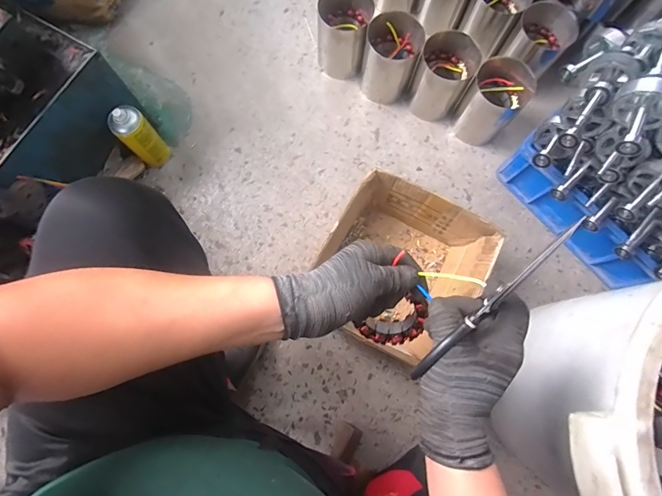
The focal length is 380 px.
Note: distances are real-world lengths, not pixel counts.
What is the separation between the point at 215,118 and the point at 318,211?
33.3 centimetres

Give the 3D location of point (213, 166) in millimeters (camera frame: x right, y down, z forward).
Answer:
(-270, -188, 870)

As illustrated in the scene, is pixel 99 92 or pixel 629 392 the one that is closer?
pixel 629 392

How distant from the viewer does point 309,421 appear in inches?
30.54

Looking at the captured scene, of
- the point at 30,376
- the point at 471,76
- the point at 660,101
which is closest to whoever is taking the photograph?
the point at 30,376

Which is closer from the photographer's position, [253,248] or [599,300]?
[599,300]

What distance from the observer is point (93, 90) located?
2.216 ft

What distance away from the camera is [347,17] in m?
0.872

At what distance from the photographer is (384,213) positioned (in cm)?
84.0

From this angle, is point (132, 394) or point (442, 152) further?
point (442, 152)

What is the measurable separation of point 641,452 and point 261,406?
617 millimetres

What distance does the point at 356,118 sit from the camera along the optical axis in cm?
91.2

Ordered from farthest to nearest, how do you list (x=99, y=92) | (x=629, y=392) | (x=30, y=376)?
(x=99, y=92) > (x=629, y=392) > (x=30, y=376)

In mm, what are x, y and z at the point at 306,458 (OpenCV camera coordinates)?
(-28, 236, 435)

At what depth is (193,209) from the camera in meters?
0.850

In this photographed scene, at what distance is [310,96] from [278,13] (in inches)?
9.92

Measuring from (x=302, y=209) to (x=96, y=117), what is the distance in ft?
1.421

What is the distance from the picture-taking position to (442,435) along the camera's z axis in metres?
0.333

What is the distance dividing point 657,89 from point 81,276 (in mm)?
740

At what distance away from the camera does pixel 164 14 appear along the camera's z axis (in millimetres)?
927

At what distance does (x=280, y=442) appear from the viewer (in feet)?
1.396

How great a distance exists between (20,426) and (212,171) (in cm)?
61.2

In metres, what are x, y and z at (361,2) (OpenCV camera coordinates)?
(0.068, -0.544, 0.837)
